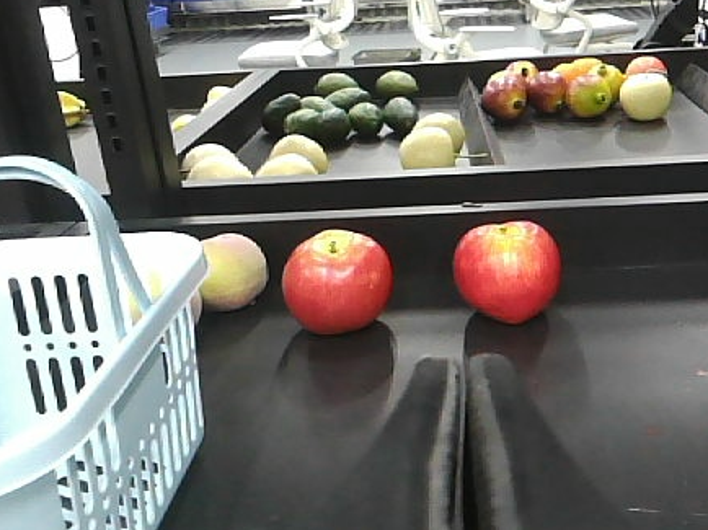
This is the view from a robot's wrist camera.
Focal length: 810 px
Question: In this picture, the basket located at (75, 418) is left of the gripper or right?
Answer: To reach the basket located at (75, 418), the hand has to go left.

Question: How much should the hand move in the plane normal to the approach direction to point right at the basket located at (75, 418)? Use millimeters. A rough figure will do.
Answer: The sideways and vertical offset from the gripper's axis to the basket located at (75, 418) is 171 mm left and 146 mm down.

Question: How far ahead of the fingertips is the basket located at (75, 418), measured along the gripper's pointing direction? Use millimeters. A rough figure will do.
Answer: The gripper's remaining advance to be level with the basket located at (75, 418) is 210 mm.

